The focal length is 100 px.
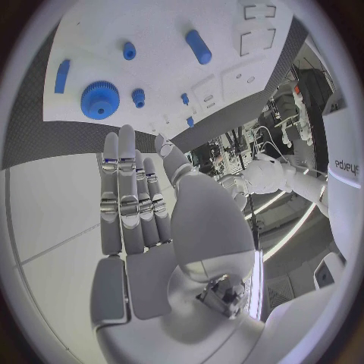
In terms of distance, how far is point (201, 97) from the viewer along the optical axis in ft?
0.68

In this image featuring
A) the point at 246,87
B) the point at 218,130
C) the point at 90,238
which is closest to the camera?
the point at 246,87

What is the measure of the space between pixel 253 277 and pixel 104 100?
0.83 meters

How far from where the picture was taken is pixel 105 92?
0.324 ft

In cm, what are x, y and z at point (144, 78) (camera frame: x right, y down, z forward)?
(-5.1, -12.7, 12.1)

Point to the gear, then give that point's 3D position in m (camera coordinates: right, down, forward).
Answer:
(100, 99), at (-0.106, -0.090, 0.098)

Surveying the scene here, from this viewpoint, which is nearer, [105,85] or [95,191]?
[105,85]

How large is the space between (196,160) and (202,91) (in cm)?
196.4

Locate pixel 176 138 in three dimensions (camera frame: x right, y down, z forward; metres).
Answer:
(-0.009, -0.153, 0.429)

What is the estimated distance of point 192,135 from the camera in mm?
470

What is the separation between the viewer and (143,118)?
218mm

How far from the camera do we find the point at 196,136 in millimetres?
503

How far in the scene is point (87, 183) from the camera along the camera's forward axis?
2.754 ft

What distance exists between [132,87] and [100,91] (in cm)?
5.1

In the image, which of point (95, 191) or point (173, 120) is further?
point (95, 191)

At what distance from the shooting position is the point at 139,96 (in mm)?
135

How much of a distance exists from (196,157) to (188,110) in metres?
1.89

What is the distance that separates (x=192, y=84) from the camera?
0.549 feet
